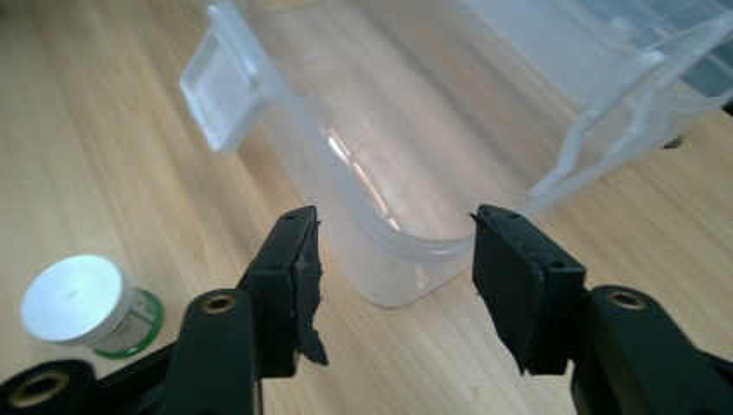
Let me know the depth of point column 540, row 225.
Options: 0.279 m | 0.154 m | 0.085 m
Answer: 0.279 m
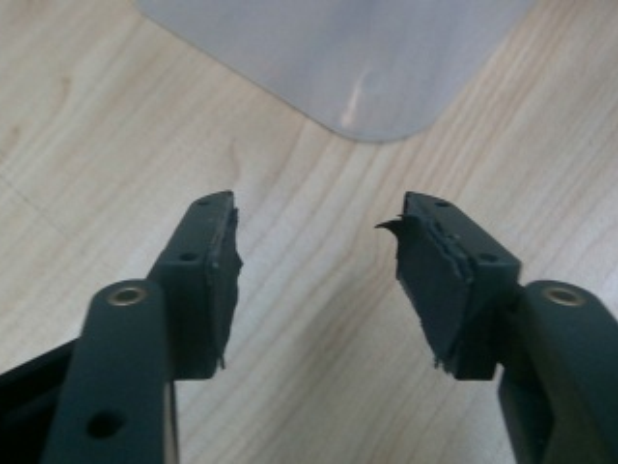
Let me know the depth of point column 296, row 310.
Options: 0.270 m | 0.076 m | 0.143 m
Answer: 0.143 m
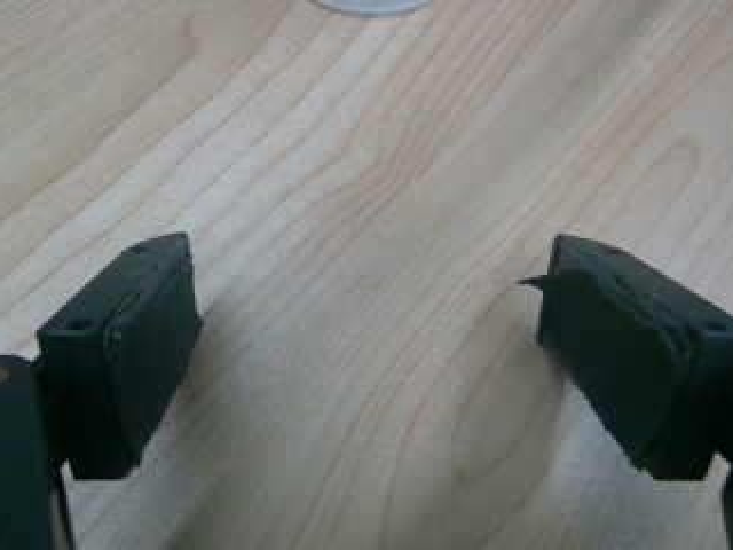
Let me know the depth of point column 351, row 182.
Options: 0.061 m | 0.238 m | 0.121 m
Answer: 0.121 m
